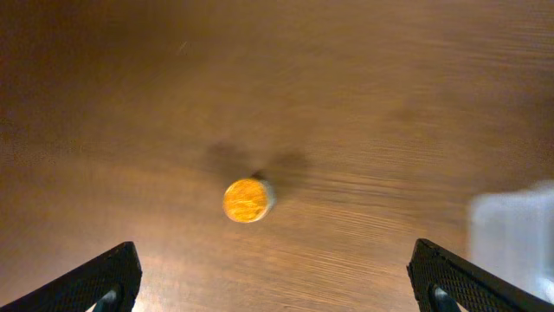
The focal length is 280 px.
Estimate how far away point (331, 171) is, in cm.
30.2
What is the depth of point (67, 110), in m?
0.342
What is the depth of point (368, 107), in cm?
30.6
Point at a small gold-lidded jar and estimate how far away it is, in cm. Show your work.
Pixel: (248, 198)
Endpoints: (248, 178), (248, 222)
Span in pixels = 222 - 178 = 44 px
Physical span ≈ 4.1 cm
Depth = focal length * physical span / span in pixels = 280 * 4.1 / 44 = 26.1 cm
